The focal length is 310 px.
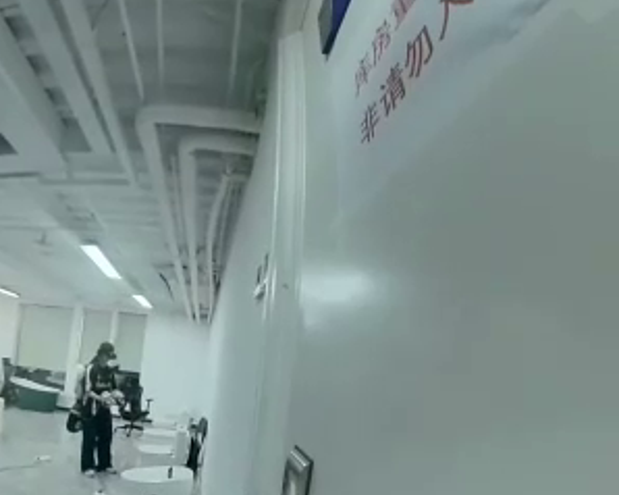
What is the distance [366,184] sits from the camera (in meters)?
0.336

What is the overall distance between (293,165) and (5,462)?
4.199m

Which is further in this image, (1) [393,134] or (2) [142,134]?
(2) [142,134]

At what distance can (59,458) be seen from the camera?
2.375m

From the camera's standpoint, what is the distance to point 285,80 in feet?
2.477

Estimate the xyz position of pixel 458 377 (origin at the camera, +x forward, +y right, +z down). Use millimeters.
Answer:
(168, 86, 65)

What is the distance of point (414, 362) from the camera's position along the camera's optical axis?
20.8 cm

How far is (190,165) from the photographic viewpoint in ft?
5.098

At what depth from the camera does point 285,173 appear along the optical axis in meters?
0.644

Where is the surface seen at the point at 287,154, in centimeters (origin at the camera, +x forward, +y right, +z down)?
(65.6, -3.8, -18.5)

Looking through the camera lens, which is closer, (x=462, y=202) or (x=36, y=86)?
(x=462, y=202)

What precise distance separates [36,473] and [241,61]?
4.068 metres

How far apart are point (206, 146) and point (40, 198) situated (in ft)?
5.571

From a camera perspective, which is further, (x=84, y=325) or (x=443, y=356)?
(x=84, y=325)

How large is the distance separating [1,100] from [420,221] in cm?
177.4

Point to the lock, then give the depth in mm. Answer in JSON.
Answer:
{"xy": [300, 477], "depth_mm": 313}

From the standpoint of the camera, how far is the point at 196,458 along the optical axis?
264.7 centimetres

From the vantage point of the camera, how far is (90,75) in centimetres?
100.4
